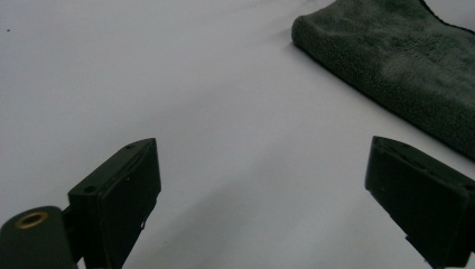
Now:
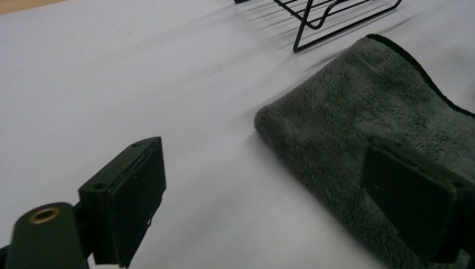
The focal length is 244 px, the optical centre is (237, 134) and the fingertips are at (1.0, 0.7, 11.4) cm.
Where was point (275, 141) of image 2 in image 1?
[311, 38]
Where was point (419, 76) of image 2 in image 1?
[416, 0]
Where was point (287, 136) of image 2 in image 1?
[319, 32]
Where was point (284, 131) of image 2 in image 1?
[317, 32]
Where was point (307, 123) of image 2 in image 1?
[332, 29]
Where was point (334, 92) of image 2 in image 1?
[350, 12]
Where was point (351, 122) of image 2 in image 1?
[366, 28]
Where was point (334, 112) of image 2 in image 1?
[352, 23]
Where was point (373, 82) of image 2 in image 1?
[380, 6]
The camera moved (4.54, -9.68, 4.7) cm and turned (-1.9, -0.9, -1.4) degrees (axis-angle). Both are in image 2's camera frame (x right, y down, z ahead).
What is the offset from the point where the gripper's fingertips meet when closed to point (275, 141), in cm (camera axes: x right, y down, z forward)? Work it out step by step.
Match in image 1: (311, 38)
Lens distortion: small
Corrected for the turn = (311, 38) rotated by (1.9, 0.9, 1.4) degrees = (319, 30)
Shift in y = 30 - 141 = -111 px
Pixels from centre = 30 - 134 = -104 px
Depth = (focal length · move down - pixels from centre · move ahead) / shift = (244 · (-9.68) - (-104) · 4.7) / (-111) = (-2361.92 - (-488.8)) / (-111) = -1873.12 / (-111) = 16.9 cm
Right of the camera = (x - centre x) · depth / focal length = (275 - 237) · 16.9 / 244 = 2.6 cm
Down from the camera = (y - centre y) · depth / focal length = (141 - 134) · 16.9 / 244 = 0.5 cm
From the fingertips = (right, down, depth) - fingertips = (2.6, 0.5, 16.9) - (1.0, 0.7, 11.4) = (1.6, -0.2, 5.5) cm
Would closing now pinch that exact spot? no
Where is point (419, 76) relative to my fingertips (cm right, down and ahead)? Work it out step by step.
Match in image 1: (416, 0)
Lens distortion: small
Corrected for the turn = (416, 0) rotated by (1.9, 0.9, 1.4) degrees = (429, -8)
Shift in y = -8 - 76 = -84 px
Pixels from centre = -8 - 134 = -142 px
Depth = (focal length · move down - pixels from centre · move ahead) / shift = (244 · (-9.68) - (-142) · 4.7) / (-84) = (-2361.92 - (-667.4)) / (-84) = -1694.52 / (-84) = 20.2 cm
Right of the camera = (x - centre x) · depth / focal length = (419 - 237) · 20.2 / 244 = 15.1 cm
Down from the camera = (y - centre y) · depth / focal length = (76 - 134) · 20.2 / 244 = -4.8 cm
From the fingertips = (right, down, depth) - fingertips = (15.1, -4.8, 20.2) - (1.0, 0.7, 11.4) = (14.1, -5.5, 8.8) cm
Would closing now pinch that exact spot? no
